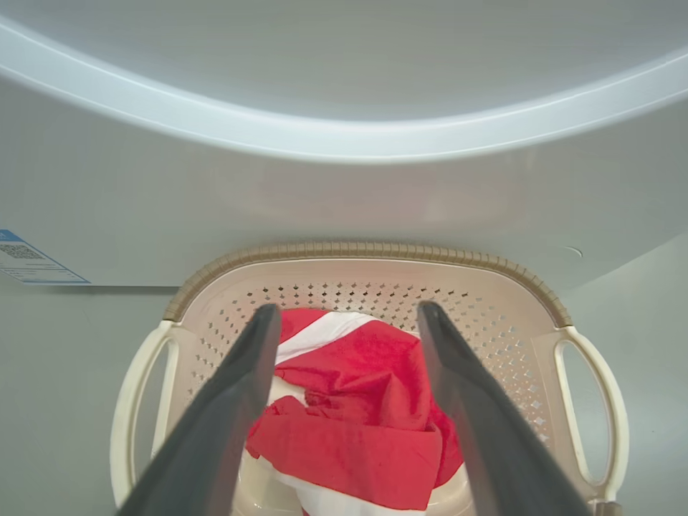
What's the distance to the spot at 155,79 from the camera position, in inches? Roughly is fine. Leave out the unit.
6
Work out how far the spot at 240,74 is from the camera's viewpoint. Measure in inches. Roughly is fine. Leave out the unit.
6
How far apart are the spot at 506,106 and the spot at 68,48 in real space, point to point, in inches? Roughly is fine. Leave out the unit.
8
